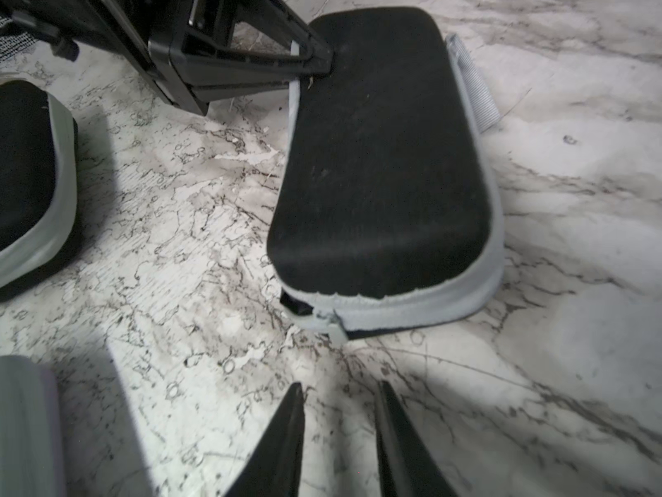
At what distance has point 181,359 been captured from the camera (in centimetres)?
13.6

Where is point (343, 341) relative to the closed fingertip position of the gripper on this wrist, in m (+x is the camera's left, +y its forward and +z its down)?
(-0.002, 0.023, -0.011)

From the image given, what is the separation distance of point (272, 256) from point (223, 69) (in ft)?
0.323

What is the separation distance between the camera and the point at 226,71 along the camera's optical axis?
14.1 centimetres

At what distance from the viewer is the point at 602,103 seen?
0.146 meters

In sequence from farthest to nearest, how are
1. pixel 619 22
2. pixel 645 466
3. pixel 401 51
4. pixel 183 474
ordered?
pixel 619 22 → pixel 401 51 → pixel 183 474 → pixel 645 466

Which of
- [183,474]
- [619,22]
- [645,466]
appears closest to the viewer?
[645,466]

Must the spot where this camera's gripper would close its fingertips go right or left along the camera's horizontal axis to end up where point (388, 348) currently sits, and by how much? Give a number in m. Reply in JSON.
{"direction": "right", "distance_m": 0.020}

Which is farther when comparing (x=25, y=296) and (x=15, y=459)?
(x=25, y=296)

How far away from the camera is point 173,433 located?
121 millimetres

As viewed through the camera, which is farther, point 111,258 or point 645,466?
point 111,258

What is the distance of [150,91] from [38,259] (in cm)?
18.8

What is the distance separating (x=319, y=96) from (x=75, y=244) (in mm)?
181

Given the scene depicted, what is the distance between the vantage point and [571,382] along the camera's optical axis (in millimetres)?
97

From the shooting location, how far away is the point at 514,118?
0.155 m

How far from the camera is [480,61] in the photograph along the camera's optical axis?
18.4cm

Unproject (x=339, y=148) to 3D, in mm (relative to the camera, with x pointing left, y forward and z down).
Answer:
(-4, 121, -41)

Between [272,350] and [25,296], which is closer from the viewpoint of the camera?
[272,350]

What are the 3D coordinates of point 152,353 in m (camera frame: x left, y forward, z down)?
(0.087, 0.141, 0.048)

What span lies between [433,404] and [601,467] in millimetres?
51

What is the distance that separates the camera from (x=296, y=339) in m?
0.127

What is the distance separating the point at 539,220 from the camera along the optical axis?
12.5 cm

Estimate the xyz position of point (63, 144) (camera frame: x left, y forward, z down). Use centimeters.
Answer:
(19.4, 20.7, -7.0)

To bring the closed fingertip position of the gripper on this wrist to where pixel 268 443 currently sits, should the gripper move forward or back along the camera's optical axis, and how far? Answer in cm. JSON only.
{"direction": "back", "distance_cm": 2.7}

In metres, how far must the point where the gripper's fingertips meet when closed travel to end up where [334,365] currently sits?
0.022

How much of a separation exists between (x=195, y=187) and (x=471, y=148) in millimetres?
170

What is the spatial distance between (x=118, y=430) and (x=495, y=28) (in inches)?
12.66
